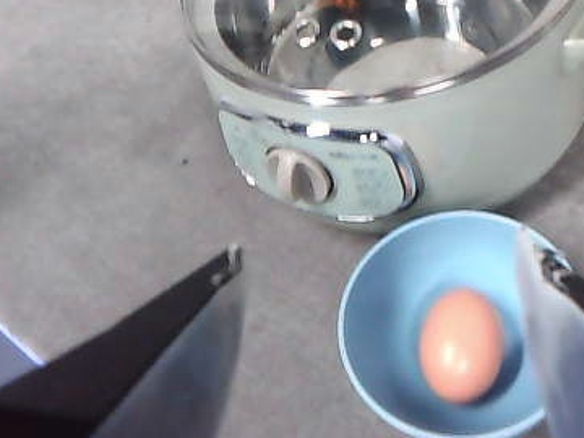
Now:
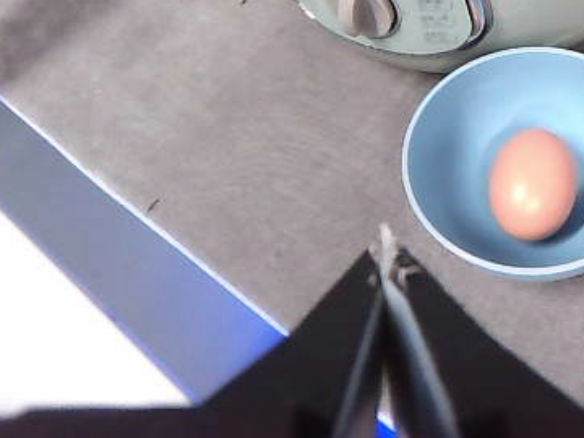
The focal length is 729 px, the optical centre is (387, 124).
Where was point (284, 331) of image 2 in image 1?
out of view
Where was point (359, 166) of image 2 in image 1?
[296, 328]
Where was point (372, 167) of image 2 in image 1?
[309, 330]
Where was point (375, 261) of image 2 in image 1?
on the gripper
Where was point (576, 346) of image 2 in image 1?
out of view
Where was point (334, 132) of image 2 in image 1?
[272, 293]
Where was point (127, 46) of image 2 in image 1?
[64, 206]
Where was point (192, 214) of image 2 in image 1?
hidden
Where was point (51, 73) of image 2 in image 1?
out of view
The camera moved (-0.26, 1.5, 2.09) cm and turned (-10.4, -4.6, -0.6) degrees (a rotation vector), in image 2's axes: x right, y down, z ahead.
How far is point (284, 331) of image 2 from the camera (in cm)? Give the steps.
Match in image 1: out of view, so can't triangulate
Estimated depth: about 38.5 cm
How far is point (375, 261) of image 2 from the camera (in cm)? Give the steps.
Match in image 1: it moves with the camera, so can't triangulate
Estimated depth: about 12.2 cm
